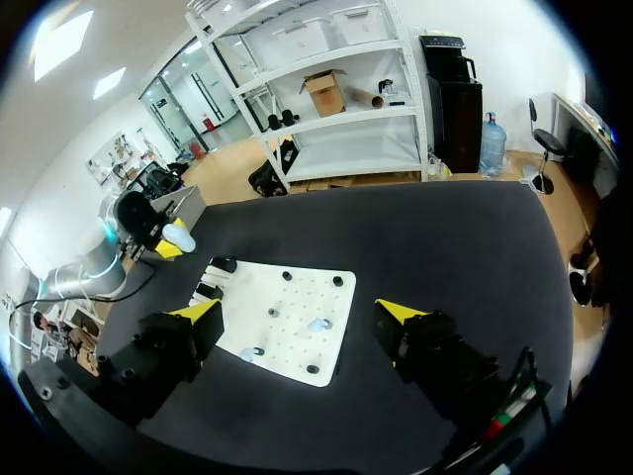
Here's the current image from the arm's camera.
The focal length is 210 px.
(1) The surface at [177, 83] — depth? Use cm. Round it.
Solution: About 279 cm from the camera.
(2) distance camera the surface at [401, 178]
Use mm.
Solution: Roughly 1419 mm from the viewpoint.
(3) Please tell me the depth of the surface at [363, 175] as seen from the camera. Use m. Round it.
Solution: The depth is 1.60 m.
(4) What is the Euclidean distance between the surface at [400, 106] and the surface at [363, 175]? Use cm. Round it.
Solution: About 69 cm apart.
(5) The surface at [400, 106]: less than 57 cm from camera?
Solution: No.
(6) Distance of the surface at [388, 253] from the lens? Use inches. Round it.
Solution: 11 in, roughly.
